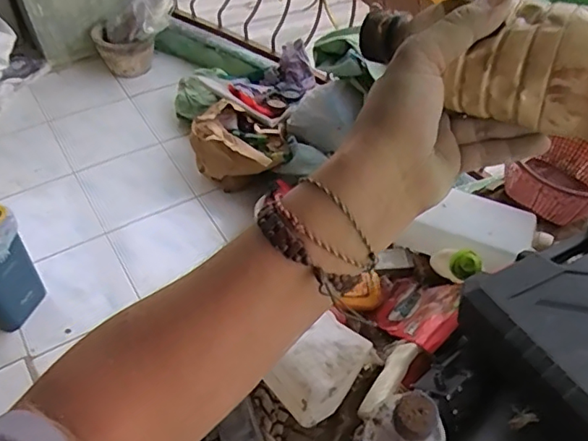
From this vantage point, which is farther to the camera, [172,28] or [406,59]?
[172,28]

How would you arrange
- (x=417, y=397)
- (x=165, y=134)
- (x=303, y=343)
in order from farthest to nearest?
(x=165, y=134) → (x=303, y=343) → (x=417, y=397)

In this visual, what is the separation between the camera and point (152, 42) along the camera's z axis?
2114mm

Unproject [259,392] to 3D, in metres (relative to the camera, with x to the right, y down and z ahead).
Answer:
(-0.037, 0.186, 0.596)

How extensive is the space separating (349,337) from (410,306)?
11.9cm

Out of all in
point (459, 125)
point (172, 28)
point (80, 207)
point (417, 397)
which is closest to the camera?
point (459, 125)

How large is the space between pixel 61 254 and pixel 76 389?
60.10 inches

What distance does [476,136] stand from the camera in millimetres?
322

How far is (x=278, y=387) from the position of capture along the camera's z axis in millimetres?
609

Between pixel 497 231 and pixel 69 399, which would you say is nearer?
pixel 69 399

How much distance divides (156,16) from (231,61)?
0.318m

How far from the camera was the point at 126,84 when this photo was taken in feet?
6.788

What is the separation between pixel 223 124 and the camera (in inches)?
66.52

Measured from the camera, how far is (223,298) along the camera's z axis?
0.282 meters

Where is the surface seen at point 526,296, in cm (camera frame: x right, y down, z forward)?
(23.4, 7.7, 53.7)

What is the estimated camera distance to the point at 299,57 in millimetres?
1959

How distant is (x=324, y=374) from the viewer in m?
0.553

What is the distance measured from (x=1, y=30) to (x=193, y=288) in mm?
1923

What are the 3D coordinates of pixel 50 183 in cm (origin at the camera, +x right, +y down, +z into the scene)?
(-76.8, -11.6, 178.7)

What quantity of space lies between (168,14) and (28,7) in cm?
49.0

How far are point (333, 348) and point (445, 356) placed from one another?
0.402ft

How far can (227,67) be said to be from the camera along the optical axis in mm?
2188

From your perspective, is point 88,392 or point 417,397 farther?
point 417,397
